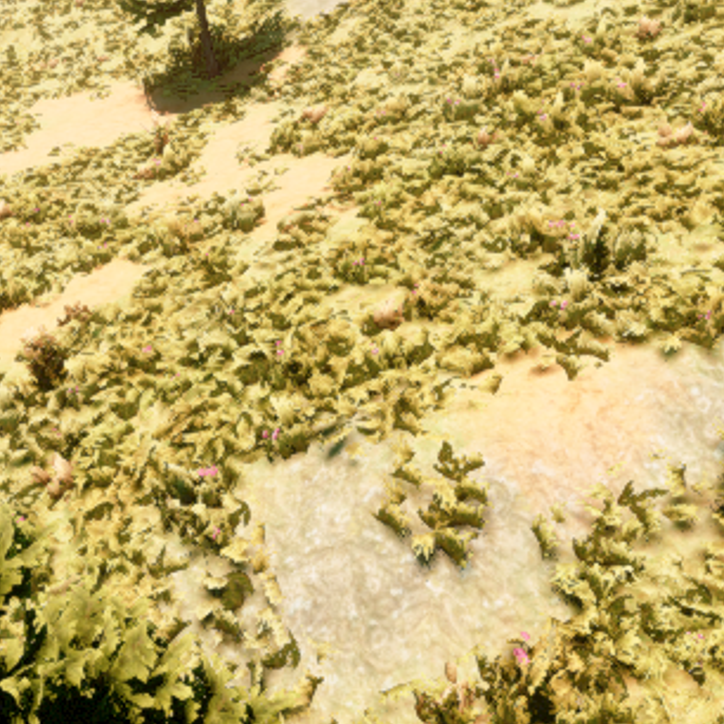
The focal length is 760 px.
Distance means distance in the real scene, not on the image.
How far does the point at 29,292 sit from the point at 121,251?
4.82ft

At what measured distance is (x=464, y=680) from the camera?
5162 mm

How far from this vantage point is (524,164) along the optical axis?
891cm

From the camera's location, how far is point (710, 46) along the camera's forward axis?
10.7m

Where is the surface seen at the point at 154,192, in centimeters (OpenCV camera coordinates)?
(-357, -287, 1255)

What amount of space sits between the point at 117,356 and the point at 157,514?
2.33m

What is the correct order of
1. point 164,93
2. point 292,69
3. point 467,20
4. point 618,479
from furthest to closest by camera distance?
1. point 164,93
2. point 292,69
3. point 467,20
4. point 618,479

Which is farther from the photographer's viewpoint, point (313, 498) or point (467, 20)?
point (467, 20)

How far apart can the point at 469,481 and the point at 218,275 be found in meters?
4.67

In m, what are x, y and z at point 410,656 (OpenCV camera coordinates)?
(0.31, 2.10, 5.44)

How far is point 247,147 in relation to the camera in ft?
44.3

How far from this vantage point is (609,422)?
20.3 feet

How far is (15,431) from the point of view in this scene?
26.6ft

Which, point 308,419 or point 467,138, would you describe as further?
point 467,138

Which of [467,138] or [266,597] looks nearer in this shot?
[266,597]

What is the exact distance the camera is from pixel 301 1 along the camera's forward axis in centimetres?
1800

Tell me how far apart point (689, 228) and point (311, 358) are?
12.0 ft

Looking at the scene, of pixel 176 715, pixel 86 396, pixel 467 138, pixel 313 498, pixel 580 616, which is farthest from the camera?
pixel 467 138

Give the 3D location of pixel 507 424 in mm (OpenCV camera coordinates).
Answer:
(1114, 511, 6306)

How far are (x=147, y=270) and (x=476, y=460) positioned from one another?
5.86m

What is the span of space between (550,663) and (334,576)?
1.64 m

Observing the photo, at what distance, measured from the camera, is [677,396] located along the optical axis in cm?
622

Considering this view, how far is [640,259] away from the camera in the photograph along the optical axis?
24.2 feet
